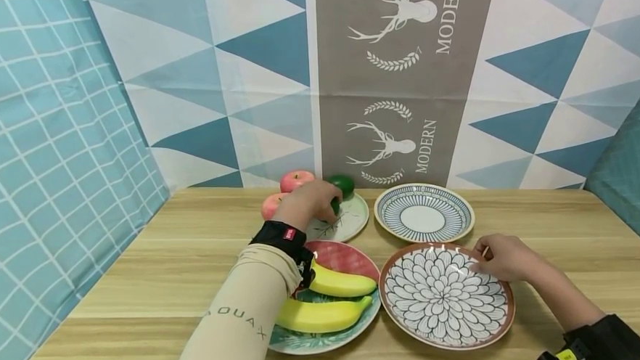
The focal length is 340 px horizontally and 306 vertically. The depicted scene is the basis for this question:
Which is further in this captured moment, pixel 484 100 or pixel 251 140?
pixel 251 140

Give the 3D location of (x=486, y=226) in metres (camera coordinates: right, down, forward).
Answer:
(0.340, 0.109, 0.657)

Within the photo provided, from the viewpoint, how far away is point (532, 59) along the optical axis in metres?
0.56

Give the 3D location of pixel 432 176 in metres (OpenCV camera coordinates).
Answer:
(0.266, -0.007, 0.774)

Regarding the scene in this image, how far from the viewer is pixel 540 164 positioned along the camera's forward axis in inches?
28.23

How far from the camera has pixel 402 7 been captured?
1.792 ft

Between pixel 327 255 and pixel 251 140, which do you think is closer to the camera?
pixel 327 255

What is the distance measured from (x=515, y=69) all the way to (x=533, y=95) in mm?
79

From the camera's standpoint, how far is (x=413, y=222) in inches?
26.54

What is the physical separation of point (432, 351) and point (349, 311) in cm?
12.9

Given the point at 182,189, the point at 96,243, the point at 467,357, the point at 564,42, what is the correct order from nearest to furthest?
the point at 467,357 → the point at 564,42 → the point at 96,243 → the point at 182,189

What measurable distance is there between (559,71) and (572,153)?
23.4 cm

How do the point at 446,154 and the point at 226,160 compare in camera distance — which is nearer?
the point at 446,154

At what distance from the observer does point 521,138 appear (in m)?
0.68

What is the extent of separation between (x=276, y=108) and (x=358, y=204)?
285 mm

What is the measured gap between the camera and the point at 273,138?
0.75m

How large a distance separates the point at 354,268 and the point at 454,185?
1.195 feet

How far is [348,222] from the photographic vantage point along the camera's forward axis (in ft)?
2.28

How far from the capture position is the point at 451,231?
639 mm

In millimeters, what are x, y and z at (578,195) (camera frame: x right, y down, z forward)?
(617, 44, 725)

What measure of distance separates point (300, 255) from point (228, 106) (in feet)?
1.28

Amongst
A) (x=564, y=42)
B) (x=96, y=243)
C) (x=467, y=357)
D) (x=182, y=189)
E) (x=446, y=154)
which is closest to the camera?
(x=467, y=357)

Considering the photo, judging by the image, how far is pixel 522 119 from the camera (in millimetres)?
650
